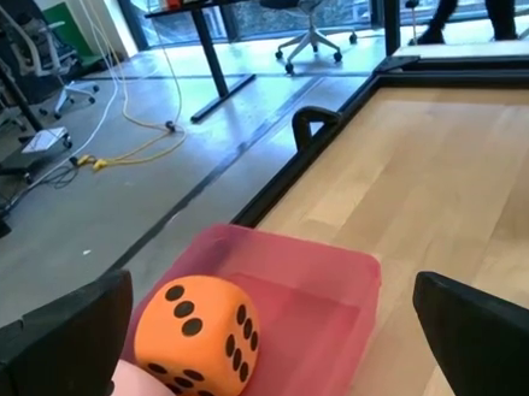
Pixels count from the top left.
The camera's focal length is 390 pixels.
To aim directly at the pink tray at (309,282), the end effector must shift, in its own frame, down.
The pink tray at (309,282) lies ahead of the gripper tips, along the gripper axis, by 23.4 cm.
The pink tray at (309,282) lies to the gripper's right.
